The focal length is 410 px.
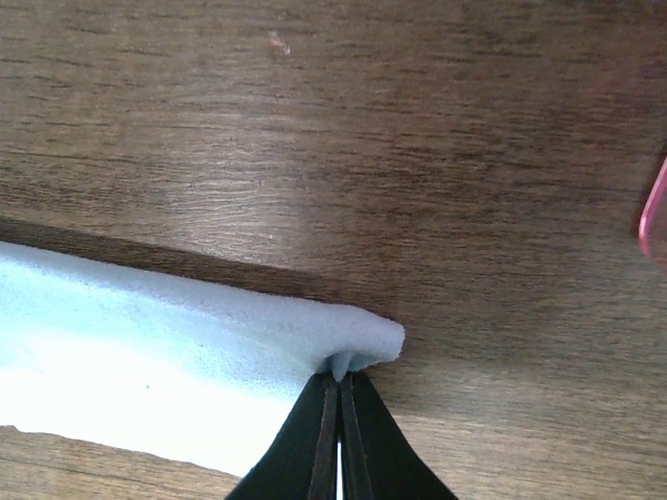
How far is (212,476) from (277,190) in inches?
3.72

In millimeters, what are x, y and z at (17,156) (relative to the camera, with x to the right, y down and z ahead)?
(-63, -19, 81)

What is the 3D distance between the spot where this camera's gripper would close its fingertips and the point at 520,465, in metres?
0.05

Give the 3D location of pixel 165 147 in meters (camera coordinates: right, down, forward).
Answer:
(-0.031, -0.019, 0.075)

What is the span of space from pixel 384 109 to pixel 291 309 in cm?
4.3

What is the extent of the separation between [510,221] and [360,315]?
0.03 m

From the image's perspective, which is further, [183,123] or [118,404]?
[118,404]

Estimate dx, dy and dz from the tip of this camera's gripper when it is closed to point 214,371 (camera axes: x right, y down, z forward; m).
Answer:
(-0.029, -0.006, 0.001)

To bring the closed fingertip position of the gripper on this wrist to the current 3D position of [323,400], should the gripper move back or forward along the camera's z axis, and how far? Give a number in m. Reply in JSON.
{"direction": "back", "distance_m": 0.017}

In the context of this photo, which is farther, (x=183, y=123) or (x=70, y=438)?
(x=70, y=438)

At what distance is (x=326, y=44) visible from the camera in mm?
64

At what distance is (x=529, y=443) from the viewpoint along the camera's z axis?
95mm

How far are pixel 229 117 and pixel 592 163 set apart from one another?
6.1 centimetres

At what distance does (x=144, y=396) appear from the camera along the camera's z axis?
0.10 meters

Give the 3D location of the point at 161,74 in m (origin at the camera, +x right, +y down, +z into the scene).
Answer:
(-0.029, -0.030, 0.070)

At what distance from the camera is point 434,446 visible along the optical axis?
3.96 inches

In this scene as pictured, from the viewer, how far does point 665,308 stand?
2.95 inches

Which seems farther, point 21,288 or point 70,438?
point 70,438

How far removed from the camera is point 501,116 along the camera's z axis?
0.06 meters

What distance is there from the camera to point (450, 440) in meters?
0.10

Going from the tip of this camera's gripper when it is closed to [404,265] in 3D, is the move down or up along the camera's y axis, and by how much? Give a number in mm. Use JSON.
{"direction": "up", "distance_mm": 31}

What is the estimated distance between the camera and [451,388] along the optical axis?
0.299 ft

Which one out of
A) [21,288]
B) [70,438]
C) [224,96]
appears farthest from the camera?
[70,438]

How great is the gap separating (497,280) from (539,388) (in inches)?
1.16

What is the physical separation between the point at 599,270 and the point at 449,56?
0.05 meters

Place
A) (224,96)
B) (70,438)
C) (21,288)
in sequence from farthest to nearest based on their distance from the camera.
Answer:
(70,438)
(21,288)
(224,96)

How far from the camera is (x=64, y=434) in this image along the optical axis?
0.12 meters
